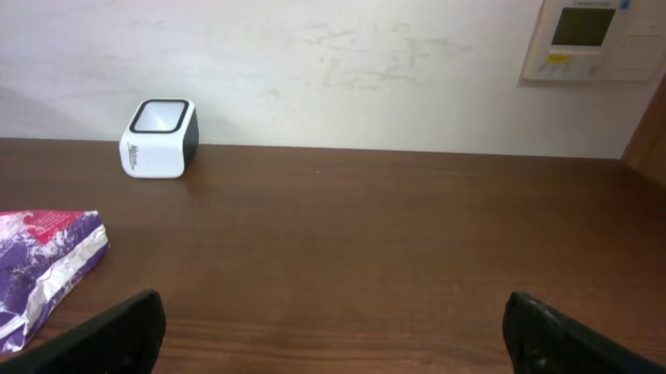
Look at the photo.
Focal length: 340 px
The point at [453, 20]: more than 30 inches from the lens or not? (Y/N)
N
What's the spatial distance between the point at [480, 320] and the point at [659, 121]?
22.3 inches
What is the depth value of the point at [78, 172]?
20.2 inches
